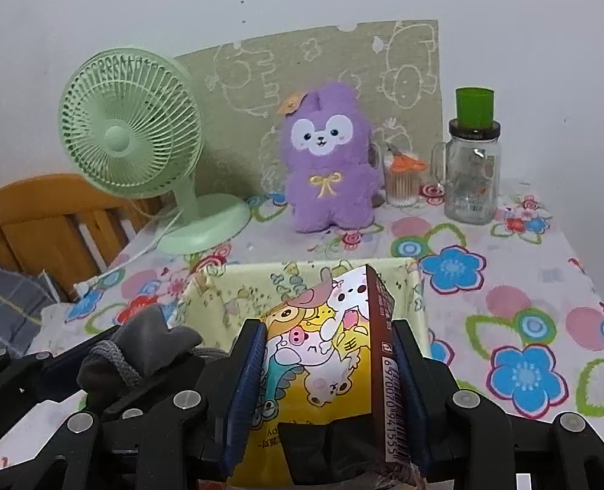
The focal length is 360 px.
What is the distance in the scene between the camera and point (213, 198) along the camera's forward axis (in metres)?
0.642

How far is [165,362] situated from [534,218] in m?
0.517

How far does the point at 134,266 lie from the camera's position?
1.768 feet

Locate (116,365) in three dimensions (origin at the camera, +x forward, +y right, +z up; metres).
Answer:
(0.119, -0.070, -0.045)

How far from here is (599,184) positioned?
1.674ft

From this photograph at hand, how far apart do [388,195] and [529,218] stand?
0.731 ft

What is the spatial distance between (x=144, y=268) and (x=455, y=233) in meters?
0.462

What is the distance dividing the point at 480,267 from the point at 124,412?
404 mm

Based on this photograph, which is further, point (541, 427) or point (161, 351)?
point (161, 351)

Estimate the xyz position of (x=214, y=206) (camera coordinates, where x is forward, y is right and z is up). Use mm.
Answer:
(616, -151, 66)

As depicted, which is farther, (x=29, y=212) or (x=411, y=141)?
(x=29, y=212)

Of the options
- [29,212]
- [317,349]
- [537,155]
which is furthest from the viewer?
[29,212]

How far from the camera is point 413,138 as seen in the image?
1.832 ft

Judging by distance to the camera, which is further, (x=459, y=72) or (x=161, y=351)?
(x=459, y=72)

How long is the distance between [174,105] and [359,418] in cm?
41.6

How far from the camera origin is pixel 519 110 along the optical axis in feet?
1.599

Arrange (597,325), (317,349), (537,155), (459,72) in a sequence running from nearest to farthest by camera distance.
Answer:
(317,349) < (597,325) < (459,72) < (537,155)

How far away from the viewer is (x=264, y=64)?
21.09 inches

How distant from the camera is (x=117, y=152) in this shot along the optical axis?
0.409 meters

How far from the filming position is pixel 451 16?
43.3cm

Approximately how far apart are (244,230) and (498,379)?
1.383 ft

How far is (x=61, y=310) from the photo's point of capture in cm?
65.3

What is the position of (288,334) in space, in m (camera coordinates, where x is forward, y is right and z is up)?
(0.115, -0.004, -0.029)
